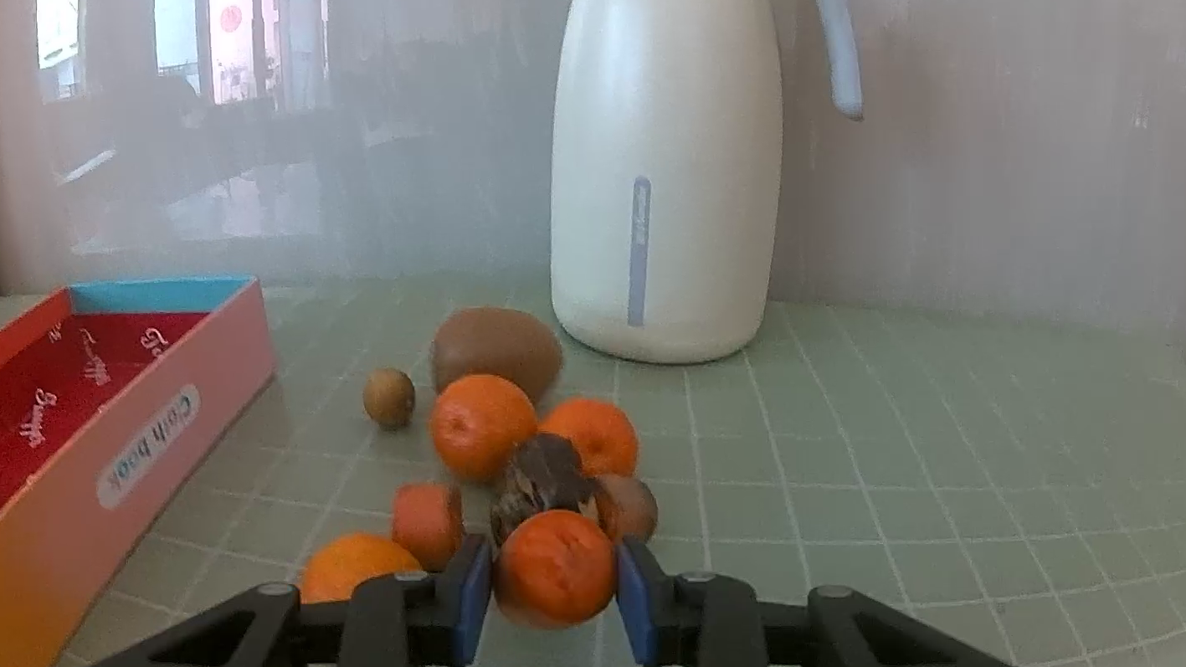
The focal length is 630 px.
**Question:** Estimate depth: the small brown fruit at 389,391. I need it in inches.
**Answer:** Around 10.6 in.

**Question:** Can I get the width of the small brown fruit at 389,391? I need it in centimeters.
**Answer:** Approximately 2.3 cm.

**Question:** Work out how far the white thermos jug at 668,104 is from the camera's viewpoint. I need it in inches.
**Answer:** It's about 10.5 in away.

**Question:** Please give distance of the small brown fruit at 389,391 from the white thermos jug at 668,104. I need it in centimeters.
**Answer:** 18.5 cm or so.

